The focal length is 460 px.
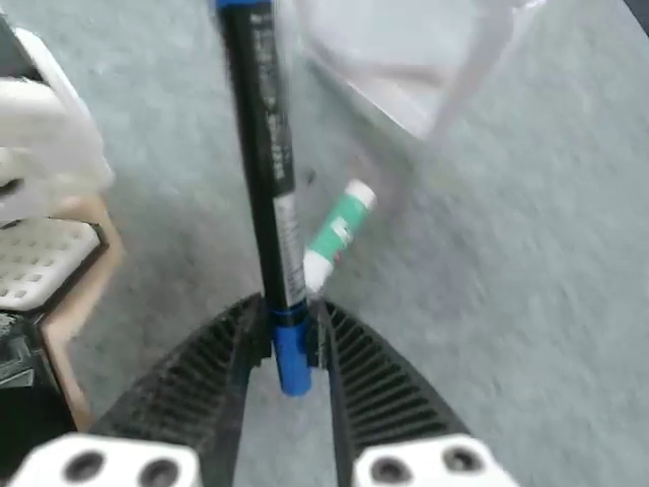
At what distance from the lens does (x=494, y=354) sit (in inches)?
12.06

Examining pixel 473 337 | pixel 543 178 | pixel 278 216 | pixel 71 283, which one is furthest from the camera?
pixel 543 178

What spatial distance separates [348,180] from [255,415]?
0.535ft

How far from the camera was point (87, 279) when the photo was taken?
10.73 inches

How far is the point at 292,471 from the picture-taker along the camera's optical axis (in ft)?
0.876

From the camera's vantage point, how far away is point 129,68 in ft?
1.024

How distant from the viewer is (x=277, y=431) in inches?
10.66

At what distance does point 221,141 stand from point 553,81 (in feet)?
0.891

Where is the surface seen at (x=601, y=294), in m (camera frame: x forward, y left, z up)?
(0.333, -0.203, -0.041)

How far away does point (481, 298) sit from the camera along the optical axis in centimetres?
31.5

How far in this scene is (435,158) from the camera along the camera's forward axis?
33.7 cm

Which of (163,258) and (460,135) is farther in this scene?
(460,135)

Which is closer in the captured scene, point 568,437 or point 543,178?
point 568,437

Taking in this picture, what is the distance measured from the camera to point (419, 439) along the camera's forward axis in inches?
3.19

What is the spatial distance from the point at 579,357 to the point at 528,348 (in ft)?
0.125

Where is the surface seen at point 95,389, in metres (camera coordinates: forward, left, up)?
(0.259, 0.125, -0.085)

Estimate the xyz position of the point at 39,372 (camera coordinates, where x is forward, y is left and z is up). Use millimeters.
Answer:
(252, 152, -74)

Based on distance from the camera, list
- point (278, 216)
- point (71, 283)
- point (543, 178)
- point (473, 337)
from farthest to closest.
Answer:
point (543, 178) → point (473, 337) → point (71, 283) → point (278, 216)

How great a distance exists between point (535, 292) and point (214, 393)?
0.946ft

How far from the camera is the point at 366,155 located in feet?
1.077

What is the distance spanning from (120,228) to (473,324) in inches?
9.25

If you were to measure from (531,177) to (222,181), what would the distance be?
22.8cm
